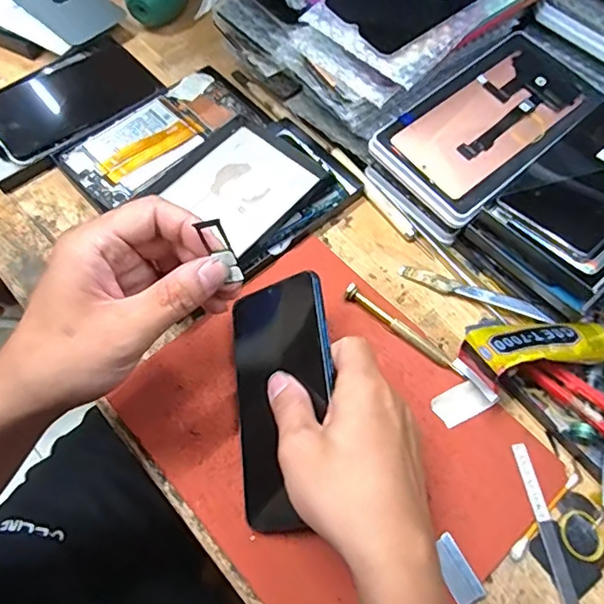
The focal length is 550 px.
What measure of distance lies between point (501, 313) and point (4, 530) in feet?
1.53

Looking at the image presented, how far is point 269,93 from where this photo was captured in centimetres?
50.7

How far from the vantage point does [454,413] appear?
38.7cm

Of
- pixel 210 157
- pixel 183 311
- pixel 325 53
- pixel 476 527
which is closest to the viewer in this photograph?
pixel 183 311

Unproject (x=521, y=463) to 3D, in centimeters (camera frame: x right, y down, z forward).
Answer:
(14.5, 10.7, 37.3)

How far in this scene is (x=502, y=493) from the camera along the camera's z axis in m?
0.37

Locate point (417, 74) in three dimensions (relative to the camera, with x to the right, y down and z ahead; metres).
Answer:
(0.081, -0.159, 0.388)

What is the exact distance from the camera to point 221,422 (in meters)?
0.38

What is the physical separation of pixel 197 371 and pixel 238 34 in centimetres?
29.3

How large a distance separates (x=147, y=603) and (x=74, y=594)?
60 mm

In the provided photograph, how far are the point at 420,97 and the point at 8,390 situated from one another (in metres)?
0.37

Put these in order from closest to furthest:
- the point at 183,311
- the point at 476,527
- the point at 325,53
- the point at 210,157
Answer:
the point at 183,311
the point at 476,527
the point at 325,53
the point at 210,157

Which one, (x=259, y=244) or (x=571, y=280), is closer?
(x=571, y=280)

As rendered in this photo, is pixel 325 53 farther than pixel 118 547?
No

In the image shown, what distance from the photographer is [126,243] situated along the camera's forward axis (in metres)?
0.28

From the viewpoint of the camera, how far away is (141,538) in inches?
19.86

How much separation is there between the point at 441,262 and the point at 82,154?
12.25 inches

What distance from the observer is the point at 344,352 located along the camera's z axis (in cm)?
33.6

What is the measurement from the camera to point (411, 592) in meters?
0.26

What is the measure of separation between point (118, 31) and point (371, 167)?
29.2 cm

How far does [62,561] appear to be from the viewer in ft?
1.57

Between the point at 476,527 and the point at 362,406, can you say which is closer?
the point at 362,406

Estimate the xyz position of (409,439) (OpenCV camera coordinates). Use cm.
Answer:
(5.8, 7.5, 30.6)
